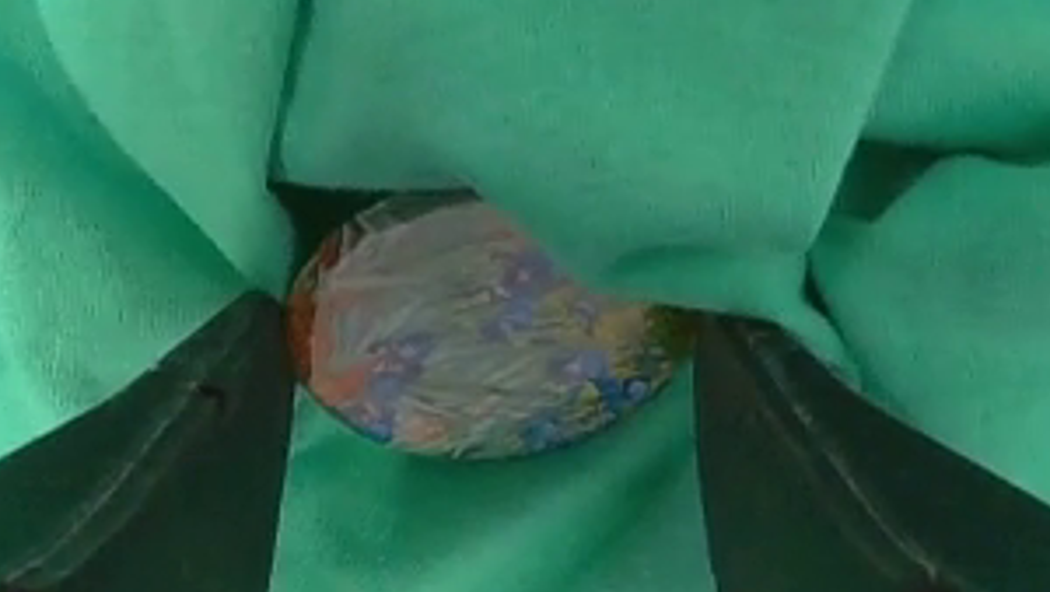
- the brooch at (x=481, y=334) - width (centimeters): 3.6
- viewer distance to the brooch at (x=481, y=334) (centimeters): 13.6
